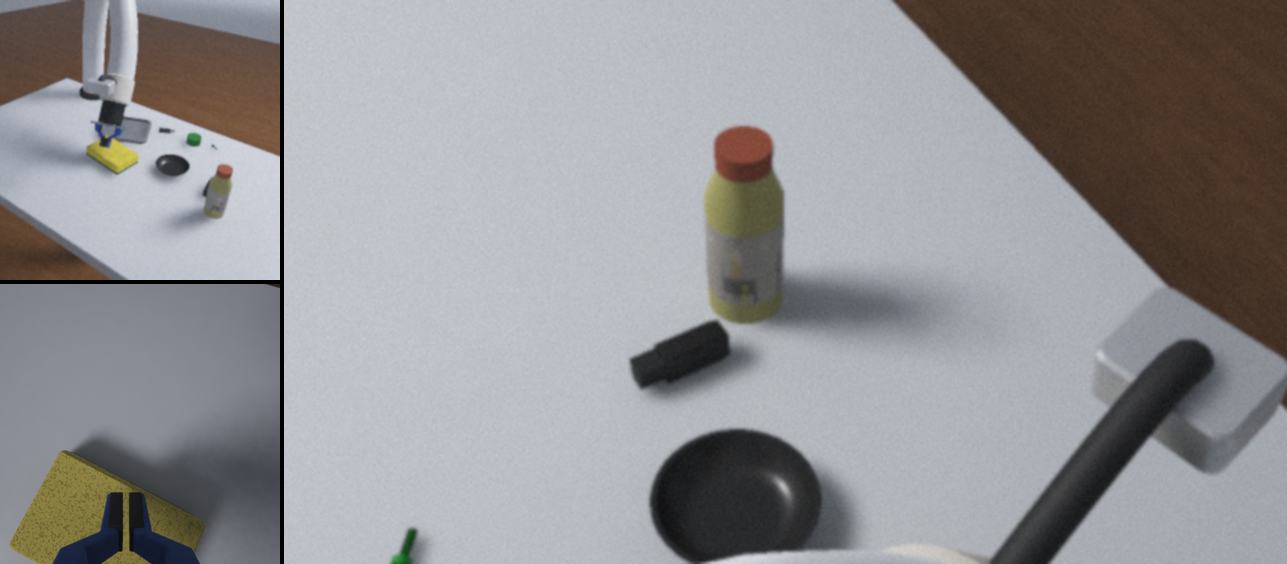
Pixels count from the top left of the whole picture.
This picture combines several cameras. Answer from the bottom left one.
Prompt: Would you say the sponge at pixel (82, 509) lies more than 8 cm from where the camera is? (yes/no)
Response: yes

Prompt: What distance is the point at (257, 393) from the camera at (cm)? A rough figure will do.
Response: about 20 cm

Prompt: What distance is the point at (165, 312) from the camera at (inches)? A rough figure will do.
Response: about 8 in

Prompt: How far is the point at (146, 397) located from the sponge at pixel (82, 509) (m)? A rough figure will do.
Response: about 0.10 m

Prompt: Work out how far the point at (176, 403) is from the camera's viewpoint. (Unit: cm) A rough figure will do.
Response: about 20 cm

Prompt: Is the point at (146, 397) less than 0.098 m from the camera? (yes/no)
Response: no

